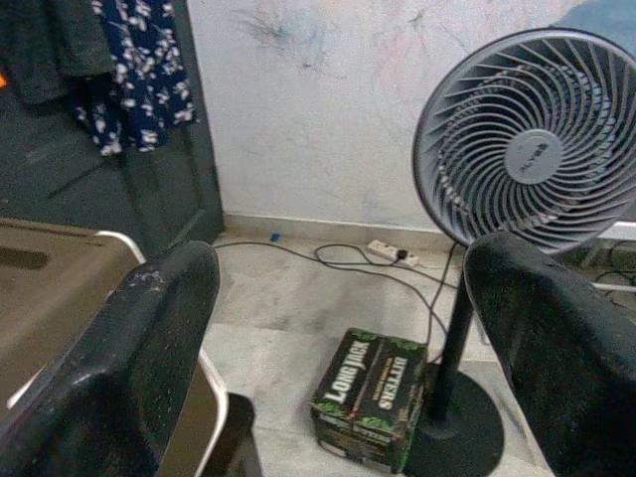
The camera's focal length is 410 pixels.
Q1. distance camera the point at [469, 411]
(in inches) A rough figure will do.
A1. 35 inches

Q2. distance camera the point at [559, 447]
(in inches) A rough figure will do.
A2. 3 inches

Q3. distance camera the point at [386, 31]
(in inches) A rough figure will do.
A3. 44 inches

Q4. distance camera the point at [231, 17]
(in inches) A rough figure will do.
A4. 46 inches

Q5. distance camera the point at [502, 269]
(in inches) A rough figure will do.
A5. 3 inches

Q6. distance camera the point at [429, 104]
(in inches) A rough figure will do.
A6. 18 inches

